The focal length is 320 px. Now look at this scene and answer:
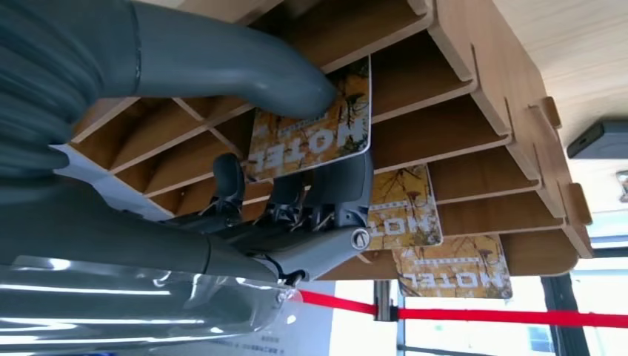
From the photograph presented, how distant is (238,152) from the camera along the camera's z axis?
0.513ft

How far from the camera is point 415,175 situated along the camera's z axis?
6.13 inches
